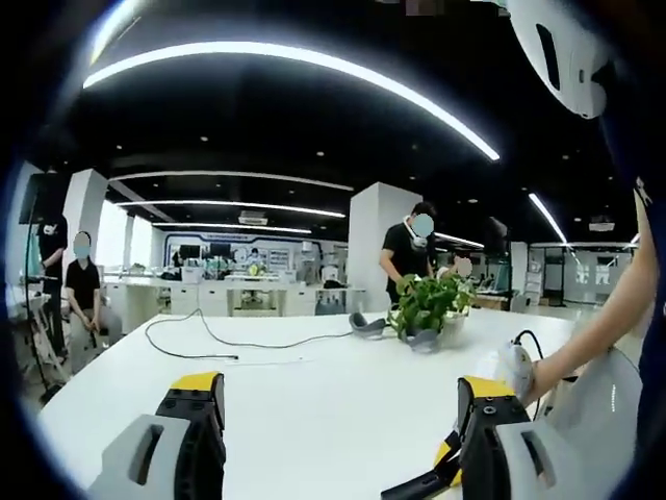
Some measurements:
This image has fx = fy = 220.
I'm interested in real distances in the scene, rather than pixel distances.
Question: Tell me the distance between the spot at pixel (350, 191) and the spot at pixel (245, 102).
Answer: Straight-line distance, the spot at pixel (350, 191) to the spot at pixel (245, 102): 9.3 feet.

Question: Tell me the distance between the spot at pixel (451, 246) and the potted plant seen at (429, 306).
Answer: Straight-line distance, the spot at pixel (451, 246) to the potted plant seen at (429, 306): 16.4 feet.

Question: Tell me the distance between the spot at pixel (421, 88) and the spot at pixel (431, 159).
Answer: Straight-line distance, the spot at pixel (421, 88) to the spot at pixel (431, 159): 4.4 feet.

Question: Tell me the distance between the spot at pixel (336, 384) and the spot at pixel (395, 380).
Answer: Straight-line distance, the spot at pixel (336, 384) to the spot at pixel (395, 380): 0.5 feet.

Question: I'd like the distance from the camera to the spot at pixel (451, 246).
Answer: The camera is separated from the spot at pixel (451, 246) by 16.8 feet.

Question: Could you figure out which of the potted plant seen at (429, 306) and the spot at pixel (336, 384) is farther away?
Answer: Of the potted plant seen at (429, 306) and the spot at pixel (336, 384), the camera is farther from the potted plant seen at (429, 306).

